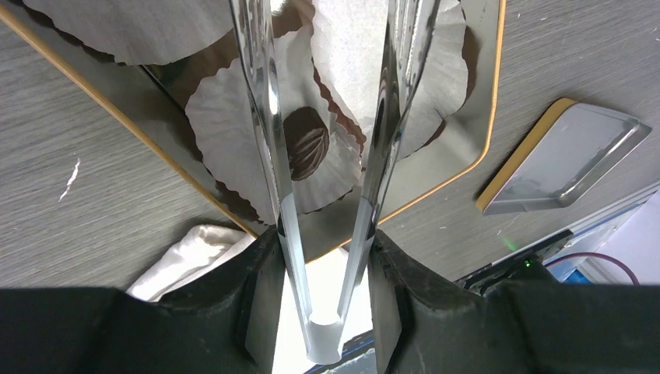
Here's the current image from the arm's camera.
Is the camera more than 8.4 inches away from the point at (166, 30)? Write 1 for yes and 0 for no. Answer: 0
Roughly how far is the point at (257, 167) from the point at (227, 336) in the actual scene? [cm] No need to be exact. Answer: Around 8 centimeters, point to point.
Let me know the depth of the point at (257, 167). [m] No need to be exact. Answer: I'd estimate 0.13 meters.
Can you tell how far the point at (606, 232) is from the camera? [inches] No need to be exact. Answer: The point at (606, 232) sits about 26 inches away.
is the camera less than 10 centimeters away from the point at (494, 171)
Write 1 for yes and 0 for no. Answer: 0
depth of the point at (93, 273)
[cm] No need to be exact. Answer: Somewhere near 19 centimeters.
